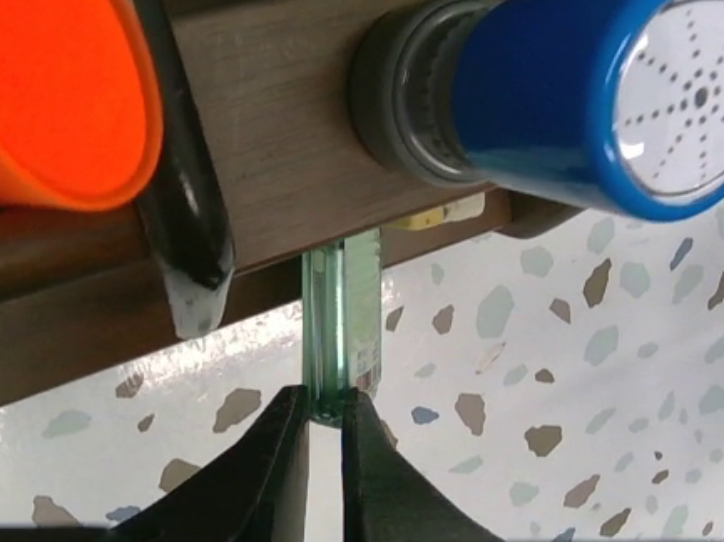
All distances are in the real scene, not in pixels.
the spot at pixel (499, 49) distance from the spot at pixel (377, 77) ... 3 cm
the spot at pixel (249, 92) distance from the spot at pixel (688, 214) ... 7 cm
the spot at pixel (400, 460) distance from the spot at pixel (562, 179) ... 5 cm
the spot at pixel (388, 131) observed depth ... 11 cm
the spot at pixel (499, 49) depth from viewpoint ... 8 cm
